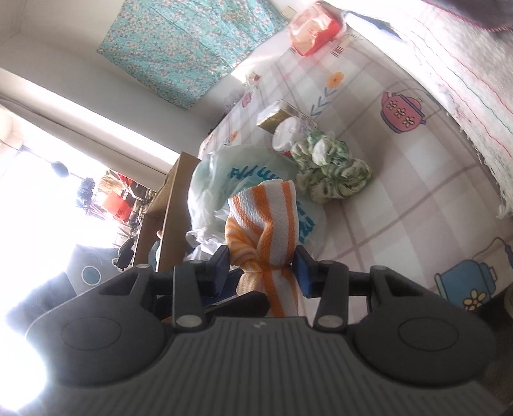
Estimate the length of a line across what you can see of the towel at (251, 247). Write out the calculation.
Physical size ≈ 3.6 cm
Edges: (228, 247), (295, 247)
Size in pixels = 295 − 228 = 67 px
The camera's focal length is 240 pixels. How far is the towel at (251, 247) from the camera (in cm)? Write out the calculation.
Depth = focal length × physical size / size in pixels = 240 × 3.6 / 67 = 12.9 cm
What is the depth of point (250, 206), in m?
0.129
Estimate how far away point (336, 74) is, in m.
0.371
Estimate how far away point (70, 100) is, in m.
1.373
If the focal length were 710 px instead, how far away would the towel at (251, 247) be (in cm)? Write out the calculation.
Depth = focal length × physical size / size in pixels = 710 × 3.6 / 67 = 38.1 cm
